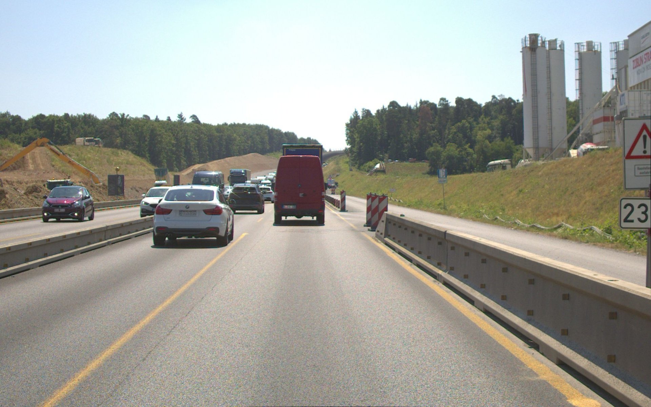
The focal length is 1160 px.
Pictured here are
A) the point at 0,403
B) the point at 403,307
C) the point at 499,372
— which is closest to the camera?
the point at 0,403

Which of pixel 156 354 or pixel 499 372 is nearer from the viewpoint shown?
pixel 499 372

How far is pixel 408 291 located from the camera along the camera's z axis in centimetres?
1652

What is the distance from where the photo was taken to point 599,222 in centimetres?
3902

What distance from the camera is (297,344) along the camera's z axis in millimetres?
11029

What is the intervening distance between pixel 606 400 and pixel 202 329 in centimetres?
519

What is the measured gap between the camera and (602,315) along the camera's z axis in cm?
892

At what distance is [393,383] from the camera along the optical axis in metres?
8.99

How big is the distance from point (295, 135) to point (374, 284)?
5675 centimetres

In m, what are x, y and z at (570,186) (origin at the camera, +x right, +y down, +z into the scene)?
(12.44, -0.67, 58.57)

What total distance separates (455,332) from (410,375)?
2913mm

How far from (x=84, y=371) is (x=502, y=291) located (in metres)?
5.86

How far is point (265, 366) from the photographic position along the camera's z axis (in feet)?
31.8

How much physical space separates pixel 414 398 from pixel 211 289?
30.1 feet

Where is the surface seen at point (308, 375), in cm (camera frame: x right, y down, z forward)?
(-12, 140, 934)

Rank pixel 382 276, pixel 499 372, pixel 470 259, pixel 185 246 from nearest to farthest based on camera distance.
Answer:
pixel 499 372, pixel 470 259, pixel 382 276, pixel 185 246

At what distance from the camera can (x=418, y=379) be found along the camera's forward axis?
9.25 meters

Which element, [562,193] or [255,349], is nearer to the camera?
[255,349]

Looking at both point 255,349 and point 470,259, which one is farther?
point 470,259

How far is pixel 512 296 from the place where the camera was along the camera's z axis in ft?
42.6

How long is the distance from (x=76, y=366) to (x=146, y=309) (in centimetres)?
436

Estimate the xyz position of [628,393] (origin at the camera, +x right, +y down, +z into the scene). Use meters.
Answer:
(2.05, 1.30, 7.81)

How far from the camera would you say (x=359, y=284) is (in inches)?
698
